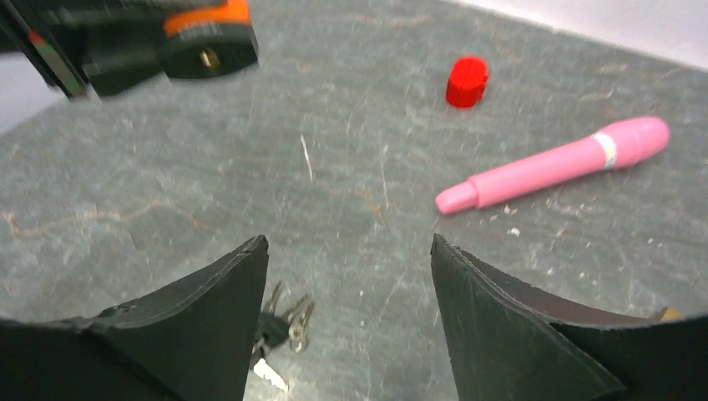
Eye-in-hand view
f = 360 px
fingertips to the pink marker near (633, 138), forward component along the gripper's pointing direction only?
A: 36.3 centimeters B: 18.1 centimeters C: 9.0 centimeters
B
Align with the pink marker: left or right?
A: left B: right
B
